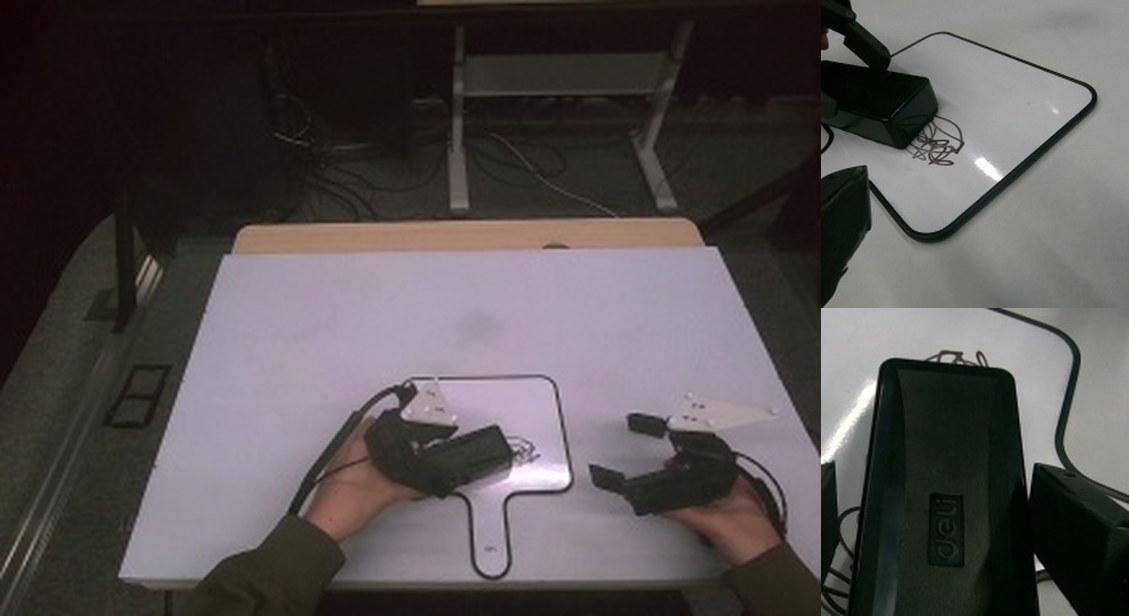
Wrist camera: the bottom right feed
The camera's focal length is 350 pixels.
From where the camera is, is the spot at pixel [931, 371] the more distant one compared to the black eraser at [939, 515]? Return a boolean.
True

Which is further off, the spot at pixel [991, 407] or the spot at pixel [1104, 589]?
The spot at pixel [991, 407].

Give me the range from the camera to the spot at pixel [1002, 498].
9.7 centimetres.

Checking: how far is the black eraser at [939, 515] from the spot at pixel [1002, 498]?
1.8 centimetres.

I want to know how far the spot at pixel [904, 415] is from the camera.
10.1 centimetres.

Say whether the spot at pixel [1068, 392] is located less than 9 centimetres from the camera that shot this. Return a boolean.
False

